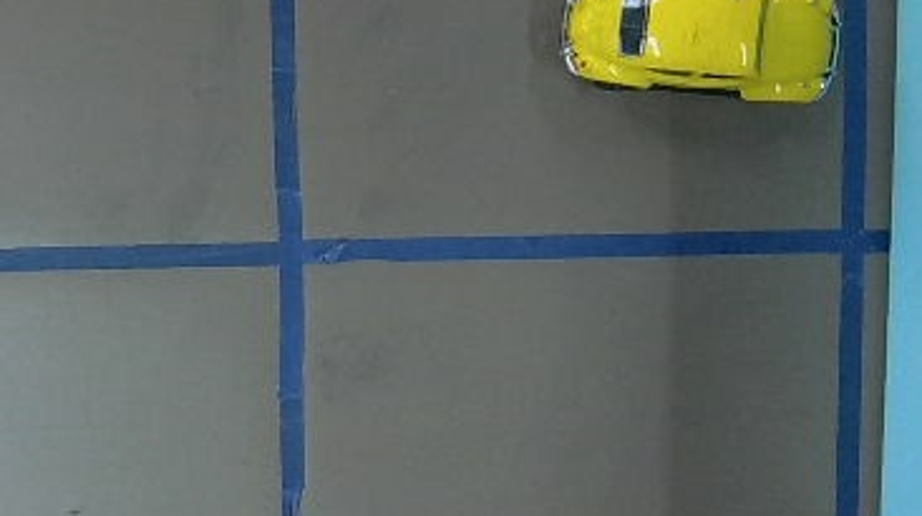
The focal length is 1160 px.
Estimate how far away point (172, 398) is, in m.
0.494
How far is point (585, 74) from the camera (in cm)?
47.3
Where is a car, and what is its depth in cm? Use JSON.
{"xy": [643, 28], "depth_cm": 45.3}
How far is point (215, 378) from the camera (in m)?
0.494
